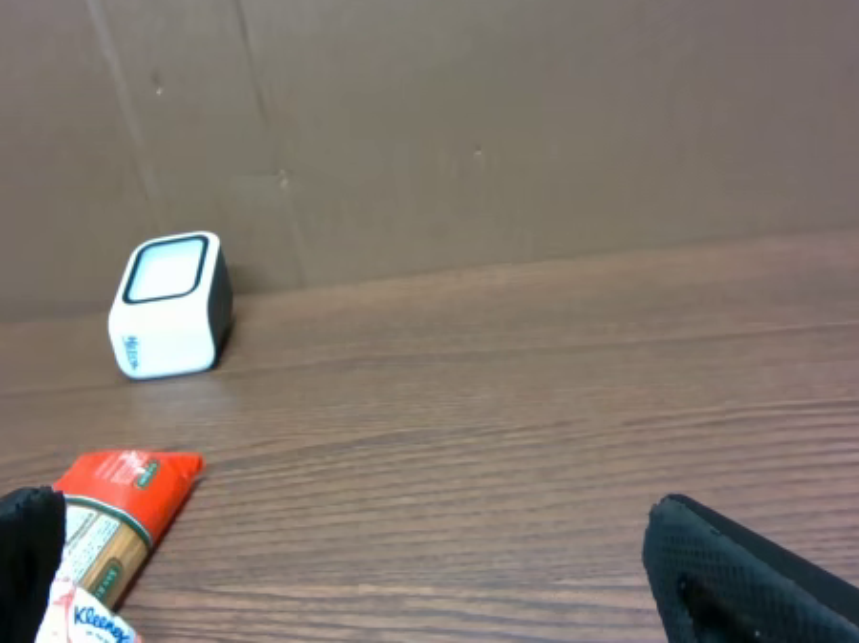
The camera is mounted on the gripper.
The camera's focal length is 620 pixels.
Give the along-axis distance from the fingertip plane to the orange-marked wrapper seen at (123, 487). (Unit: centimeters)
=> 20.6 centimeters
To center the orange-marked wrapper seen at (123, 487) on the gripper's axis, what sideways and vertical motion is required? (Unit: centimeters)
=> Left: 13.5 centimeters; down: 17.7 centimeters
